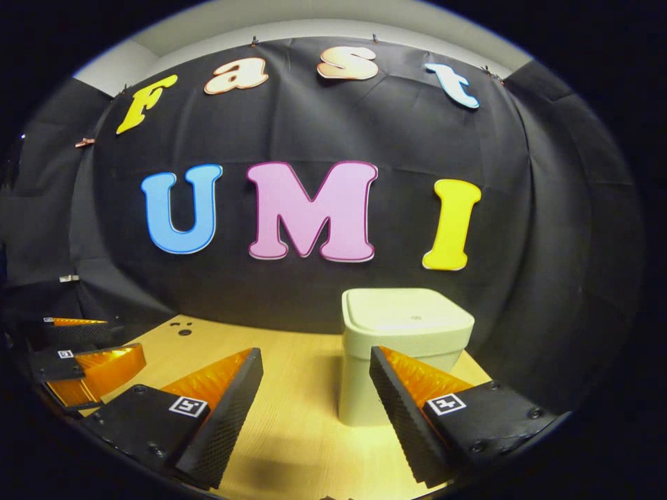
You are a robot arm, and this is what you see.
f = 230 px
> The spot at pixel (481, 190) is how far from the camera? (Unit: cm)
54.5 cm.
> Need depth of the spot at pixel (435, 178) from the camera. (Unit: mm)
547 mm.
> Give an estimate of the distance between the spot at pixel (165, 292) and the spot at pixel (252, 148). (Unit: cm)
68.6 cm.
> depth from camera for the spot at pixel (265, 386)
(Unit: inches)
17.3 in.
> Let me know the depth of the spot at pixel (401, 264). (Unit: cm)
62.1 cm.
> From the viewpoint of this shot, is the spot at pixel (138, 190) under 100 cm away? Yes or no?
Yes.
